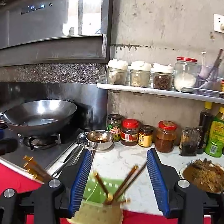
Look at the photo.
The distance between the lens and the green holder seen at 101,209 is 27.0 cm.
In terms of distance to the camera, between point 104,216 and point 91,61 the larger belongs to point 91,61.
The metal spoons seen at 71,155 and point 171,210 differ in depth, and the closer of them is point 171,210.
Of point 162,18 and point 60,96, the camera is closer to point 162,18.
